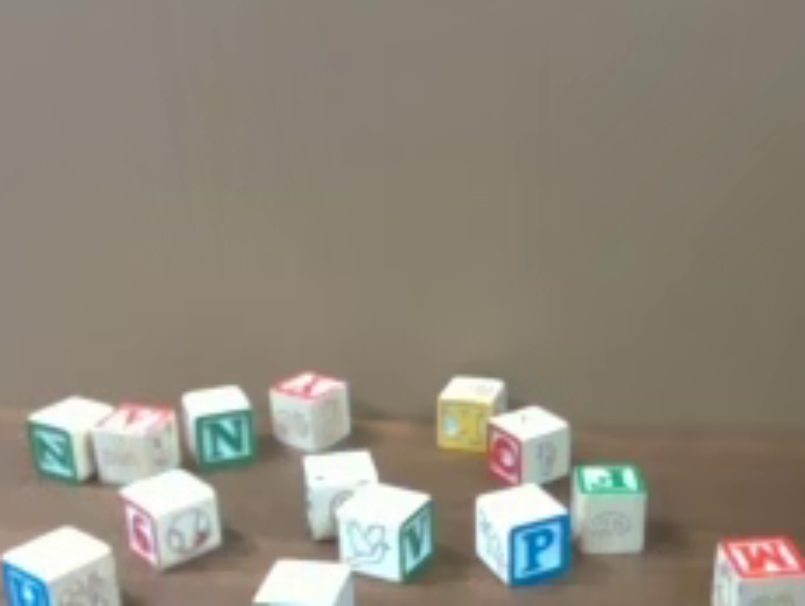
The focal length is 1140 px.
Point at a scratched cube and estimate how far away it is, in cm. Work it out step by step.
Pixel: (61, 576)
Endpoints: (12, 605), (115, 561)
Apparent size = sqrt((115 - 12)^2 + (605 - 561)^2) = 112 px
True size: about 4.1 cm
Distance from the camera = focal length * true size / apparent size = 1140 * 4.1 / 112 = 41.7 cm
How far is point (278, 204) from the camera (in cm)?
59.2
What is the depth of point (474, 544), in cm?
51.2
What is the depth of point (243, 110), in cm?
57.1
